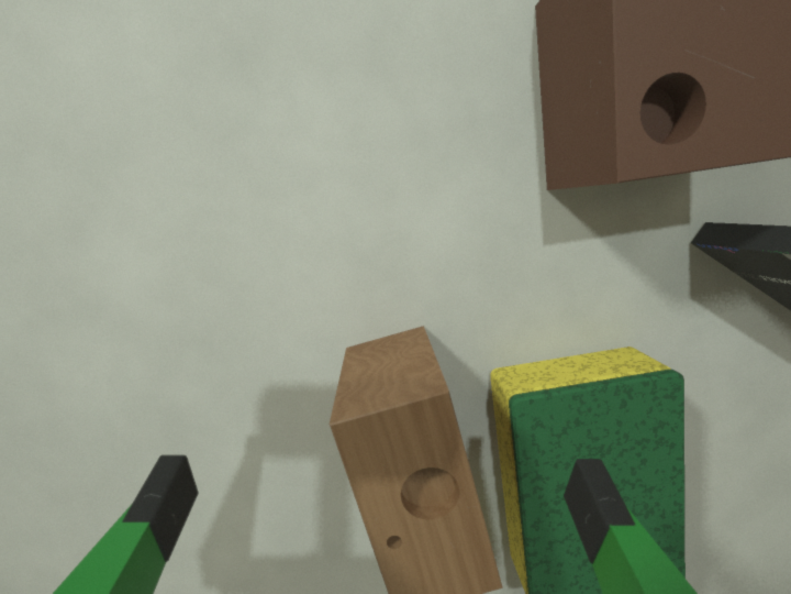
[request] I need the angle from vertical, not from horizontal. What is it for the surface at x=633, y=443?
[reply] 90 deg
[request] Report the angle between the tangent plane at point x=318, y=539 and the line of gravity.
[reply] 90 deg
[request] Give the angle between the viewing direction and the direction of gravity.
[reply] 12 deg
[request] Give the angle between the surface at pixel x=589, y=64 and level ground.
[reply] 90 deg
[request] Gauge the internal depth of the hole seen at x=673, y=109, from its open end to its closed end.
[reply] 0.014 m
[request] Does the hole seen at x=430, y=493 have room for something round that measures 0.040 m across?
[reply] no
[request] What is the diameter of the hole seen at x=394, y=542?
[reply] 0.005 m
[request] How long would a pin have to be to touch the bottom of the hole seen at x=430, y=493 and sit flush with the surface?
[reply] 0.006 m
